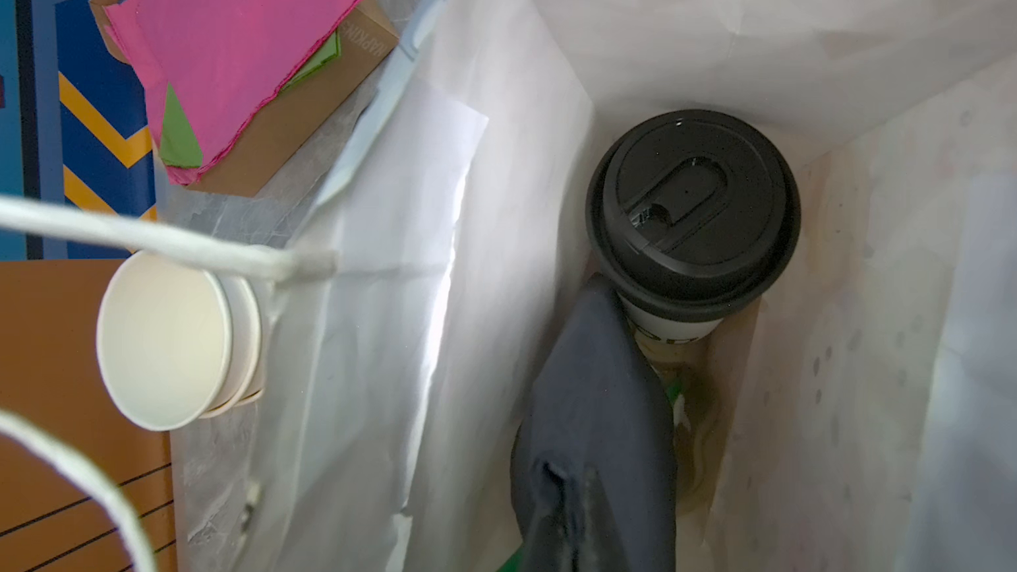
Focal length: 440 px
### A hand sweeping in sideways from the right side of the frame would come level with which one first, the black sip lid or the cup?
The black sip lid.

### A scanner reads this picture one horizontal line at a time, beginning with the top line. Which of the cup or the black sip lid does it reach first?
The black sip lid.

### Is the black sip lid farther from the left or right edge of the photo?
Left.

